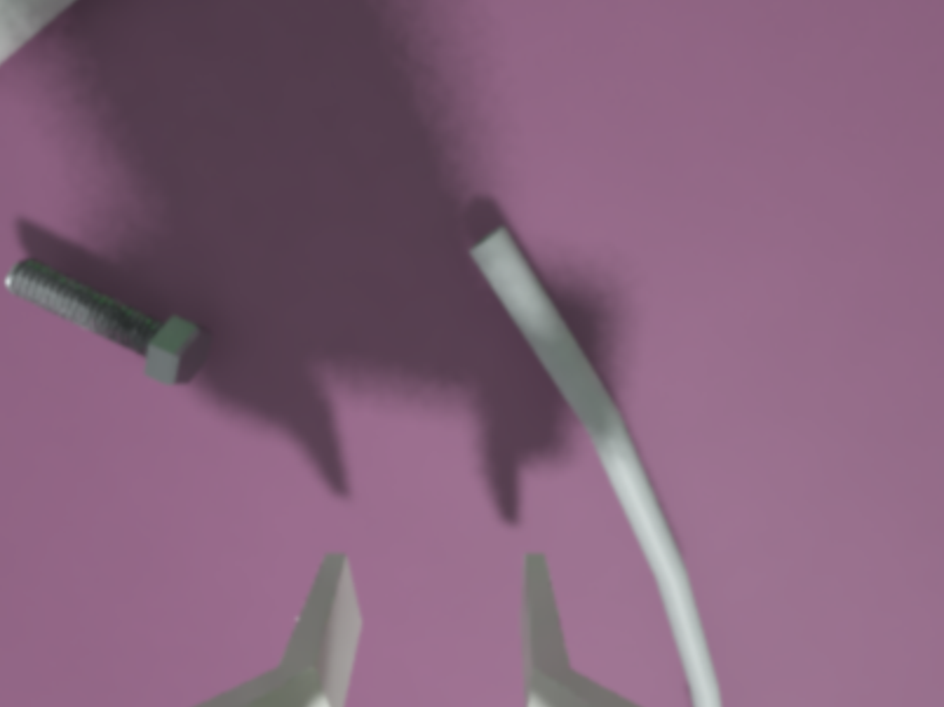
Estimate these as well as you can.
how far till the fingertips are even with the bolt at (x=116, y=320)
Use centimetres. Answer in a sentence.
Looking down the gripper's axis, the fingertips are behind the bolt at (x=116, y=320) by 2.3 centimetres.

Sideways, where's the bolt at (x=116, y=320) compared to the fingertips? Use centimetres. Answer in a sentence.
For the fingers to line up with the bolt at (x=116, y=320), the hand should shift 6.0 centimetres to the left.

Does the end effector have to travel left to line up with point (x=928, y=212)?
no

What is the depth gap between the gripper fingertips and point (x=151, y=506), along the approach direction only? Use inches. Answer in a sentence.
The along-axis distance from the fingertips to point (x=151, y=506) works out to 1.2 inches.

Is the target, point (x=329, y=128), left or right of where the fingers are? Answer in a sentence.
To reach point (x=329, y=128), the hand has to go left.

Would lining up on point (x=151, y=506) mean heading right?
no

